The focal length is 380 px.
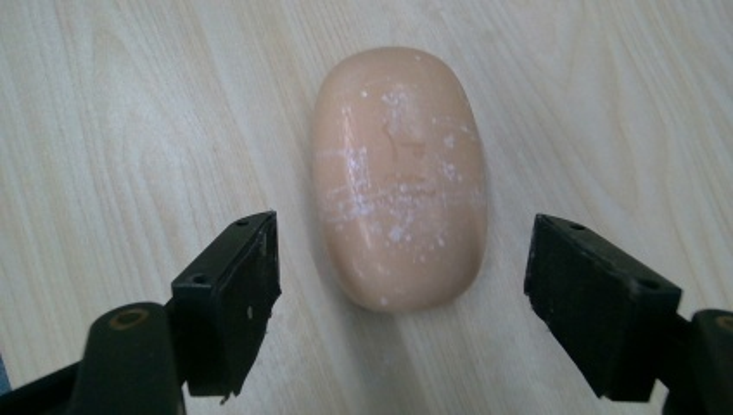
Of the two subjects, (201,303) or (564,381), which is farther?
(564,381)

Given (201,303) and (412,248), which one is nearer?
(201,303)

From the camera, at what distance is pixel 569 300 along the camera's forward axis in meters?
0.079

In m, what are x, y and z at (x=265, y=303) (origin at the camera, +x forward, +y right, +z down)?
(0.087, -0.023, 0.022)

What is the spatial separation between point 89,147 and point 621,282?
0.566 feet

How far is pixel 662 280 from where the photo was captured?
2.53 inches

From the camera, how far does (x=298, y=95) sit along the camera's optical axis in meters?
0.148

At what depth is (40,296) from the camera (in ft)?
0.447

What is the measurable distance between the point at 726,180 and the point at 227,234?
18.9 cm

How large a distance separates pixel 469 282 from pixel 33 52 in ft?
0.608

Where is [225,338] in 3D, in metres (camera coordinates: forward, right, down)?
(0.066, -0.025, 0.023)

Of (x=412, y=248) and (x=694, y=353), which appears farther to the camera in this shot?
(x=412, y=248)

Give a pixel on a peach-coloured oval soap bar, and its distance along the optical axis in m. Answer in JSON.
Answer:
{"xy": [398, 177], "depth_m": 0.118}

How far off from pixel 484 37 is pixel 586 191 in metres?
0.074

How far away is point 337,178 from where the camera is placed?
0.119m

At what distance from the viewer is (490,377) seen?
0.457 feet

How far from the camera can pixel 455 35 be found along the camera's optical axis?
15.2 centimetres

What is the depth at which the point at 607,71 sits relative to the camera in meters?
0.153
